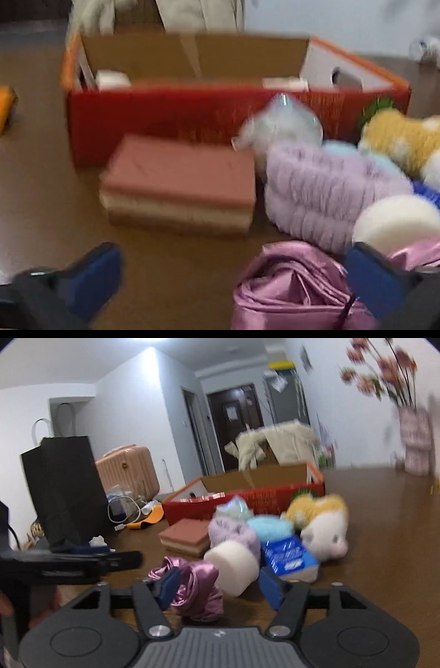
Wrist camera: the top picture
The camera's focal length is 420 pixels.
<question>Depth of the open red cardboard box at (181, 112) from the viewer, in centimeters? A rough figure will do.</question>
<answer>33 cm</answer>
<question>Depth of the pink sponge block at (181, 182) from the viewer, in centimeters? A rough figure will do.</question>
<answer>27 cm</answer>
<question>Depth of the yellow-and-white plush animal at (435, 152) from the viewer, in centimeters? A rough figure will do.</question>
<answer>33 cm</answer>
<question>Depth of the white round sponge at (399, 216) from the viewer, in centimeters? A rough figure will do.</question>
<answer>22 cm</answer>
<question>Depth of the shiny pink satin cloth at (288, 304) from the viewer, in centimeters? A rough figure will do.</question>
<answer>18 cm</answer>
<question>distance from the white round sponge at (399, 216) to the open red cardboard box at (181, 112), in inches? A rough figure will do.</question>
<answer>7 in</answer>
